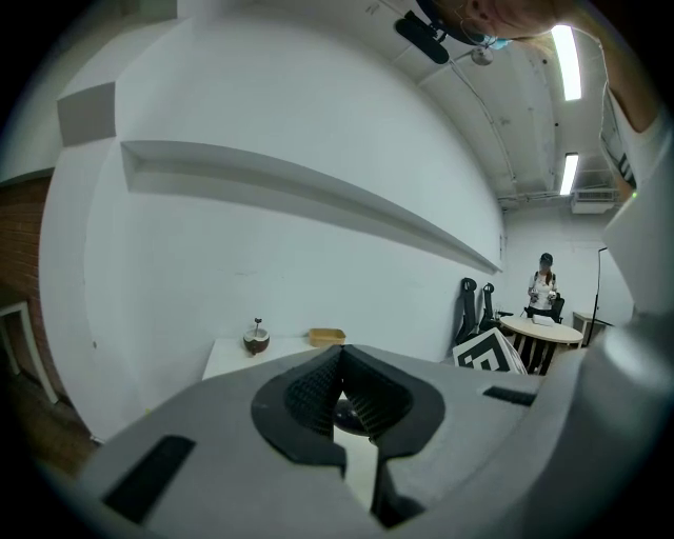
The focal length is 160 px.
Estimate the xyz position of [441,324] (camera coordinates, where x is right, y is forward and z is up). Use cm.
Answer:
(110.2, 148.4, -61.9)

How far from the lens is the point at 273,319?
26.96 inches

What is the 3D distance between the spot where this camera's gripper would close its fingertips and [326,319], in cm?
74.8

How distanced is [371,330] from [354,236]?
1.976 ft

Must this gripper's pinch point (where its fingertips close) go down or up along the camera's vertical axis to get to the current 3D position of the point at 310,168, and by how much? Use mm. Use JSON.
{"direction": "up", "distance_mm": 454}

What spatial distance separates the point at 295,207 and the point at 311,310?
1.656 ft

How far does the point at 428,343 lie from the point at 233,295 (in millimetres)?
1680

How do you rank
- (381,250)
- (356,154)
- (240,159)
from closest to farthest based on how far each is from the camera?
1. (240,159)
2. (356,154)
3. (381,250)

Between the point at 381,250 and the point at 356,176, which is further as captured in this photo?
the point at 381,250

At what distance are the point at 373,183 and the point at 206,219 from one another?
778 mm

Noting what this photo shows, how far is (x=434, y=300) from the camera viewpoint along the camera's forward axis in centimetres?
134.9

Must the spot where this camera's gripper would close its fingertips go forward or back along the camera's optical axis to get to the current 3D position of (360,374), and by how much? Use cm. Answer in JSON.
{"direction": "back", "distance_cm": 2.9}

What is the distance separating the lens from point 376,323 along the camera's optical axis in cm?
99.5

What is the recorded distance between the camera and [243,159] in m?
0.50

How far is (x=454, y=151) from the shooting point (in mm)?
1306

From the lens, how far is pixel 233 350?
510 mm

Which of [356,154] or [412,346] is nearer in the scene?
[356,154]

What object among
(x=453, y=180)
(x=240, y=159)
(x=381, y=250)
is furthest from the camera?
(x=453, y=180)

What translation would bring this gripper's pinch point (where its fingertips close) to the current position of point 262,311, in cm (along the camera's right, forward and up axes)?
(-35.3, 55.2, -14.4)

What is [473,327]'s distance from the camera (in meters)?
1.69

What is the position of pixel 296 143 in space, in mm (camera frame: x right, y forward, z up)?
(-173, 534, 502)

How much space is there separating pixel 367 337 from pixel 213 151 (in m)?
1.23

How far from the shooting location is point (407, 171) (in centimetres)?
86.7

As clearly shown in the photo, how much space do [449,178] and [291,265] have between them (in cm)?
155.5

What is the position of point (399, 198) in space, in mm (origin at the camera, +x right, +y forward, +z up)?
(342, 830, 394)

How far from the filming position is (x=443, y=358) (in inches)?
64.63

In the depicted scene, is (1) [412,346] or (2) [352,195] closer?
(2) [352,195]
